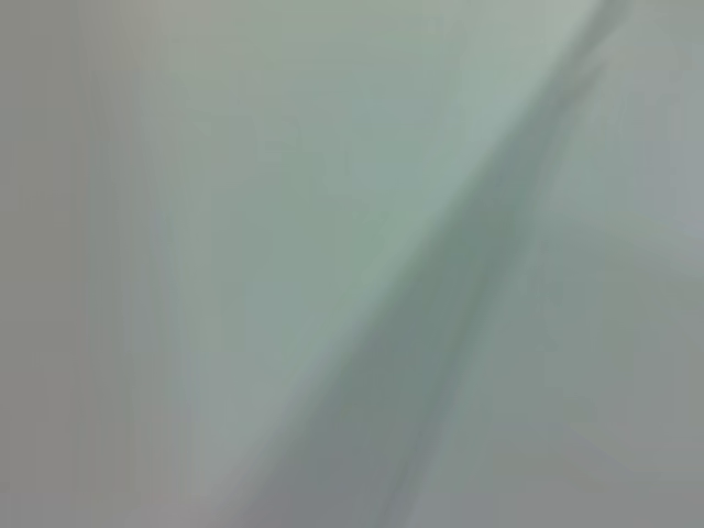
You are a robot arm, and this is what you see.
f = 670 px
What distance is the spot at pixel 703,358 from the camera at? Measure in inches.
Approximately 18.1 inches
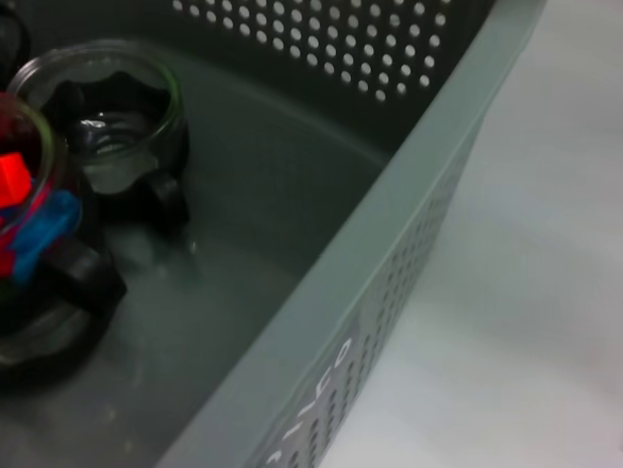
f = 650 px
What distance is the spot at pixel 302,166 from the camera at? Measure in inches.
Approximately 12.9 inches
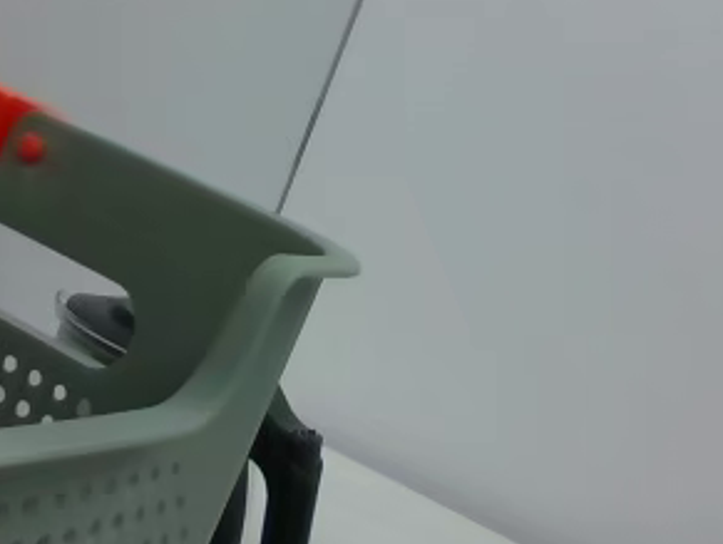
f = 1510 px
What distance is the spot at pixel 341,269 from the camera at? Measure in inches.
Approximately 14.3 inches
